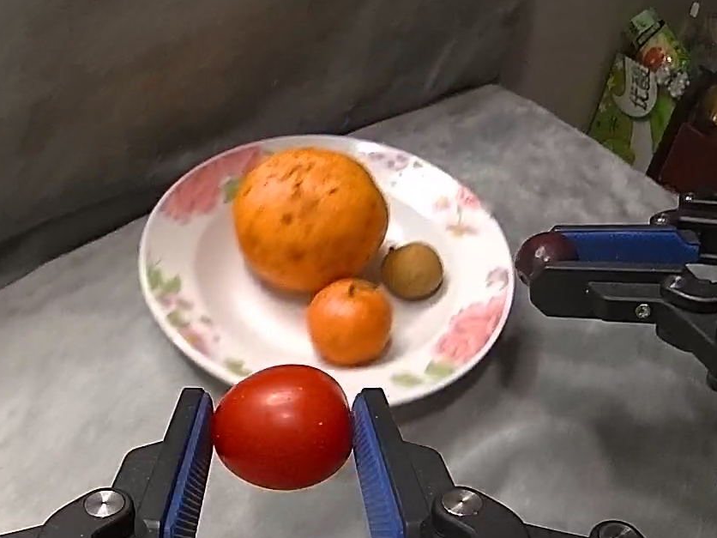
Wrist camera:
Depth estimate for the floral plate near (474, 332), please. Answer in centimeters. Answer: That's 21.7 cm.
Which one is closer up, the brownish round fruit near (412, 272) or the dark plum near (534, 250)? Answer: That's the dark plum.
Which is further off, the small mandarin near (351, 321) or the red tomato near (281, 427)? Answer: The small mandarin sits farther back.
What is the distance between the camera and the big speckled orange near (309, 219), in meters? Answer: It's roughly 0.224 m from the lens.
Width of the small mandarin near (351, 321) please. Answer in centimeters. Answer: Around 3.7 cm across.
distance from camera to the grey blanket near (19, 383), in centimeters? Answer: Estimated at 21.9 cm.
